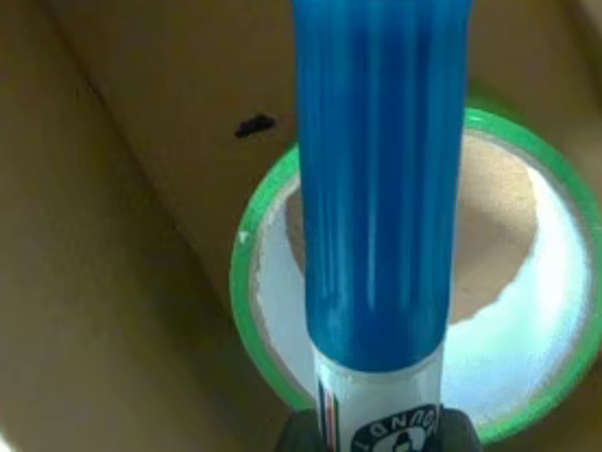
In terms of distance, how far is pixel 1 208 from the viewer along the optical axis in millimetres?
156

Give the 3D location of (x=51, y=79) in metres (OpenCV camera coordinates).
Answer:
(-0.063, -0.038, 0.188)

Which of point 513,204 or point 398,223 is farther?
point 513,204

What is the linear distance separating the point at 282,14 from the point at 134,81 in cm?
4.7

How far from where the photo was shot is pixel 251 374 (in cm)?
23.3

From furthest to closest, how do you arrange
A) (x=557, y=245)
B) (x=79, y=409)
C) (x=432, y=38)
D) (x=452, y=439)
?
(x=557, y=245), (x=79, y=409), (x=452, y=439), (x=432, y=38)

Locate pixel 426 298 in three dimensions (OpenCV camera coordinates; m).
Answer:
(0.013, 0.007, 0.070)

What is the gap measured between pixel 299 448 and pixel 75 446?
9.9cm

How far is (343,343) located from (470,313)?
6.04 inches

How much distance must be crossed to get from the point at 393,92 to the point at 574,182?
0.379ft

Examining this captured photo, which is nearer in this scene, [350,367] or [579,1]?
[350,367]

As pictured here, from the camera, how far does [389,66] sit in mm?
57

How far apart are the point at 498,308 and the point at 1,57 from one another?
151 millimetres

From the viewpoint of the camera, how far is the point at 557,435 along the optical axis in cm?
21.5

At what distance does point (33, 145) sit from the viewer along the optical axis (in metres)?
0.172

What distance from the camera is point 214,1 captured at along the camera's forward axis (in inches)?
7.75

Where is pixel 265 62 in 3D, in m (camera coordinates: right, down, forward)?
(-0.010, -0.047, 0.202)

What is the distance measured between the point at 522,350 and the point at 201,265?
9.9cm

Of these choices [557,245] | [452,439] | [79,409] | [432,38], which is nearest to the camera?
[432,38]

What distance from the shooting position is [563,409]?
0.221 meters

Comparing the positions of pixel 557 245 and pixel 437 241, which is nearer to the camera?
pixel 437 241

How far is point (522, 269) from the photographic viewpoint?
0.213 meters

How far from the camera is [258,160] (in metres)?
0.212
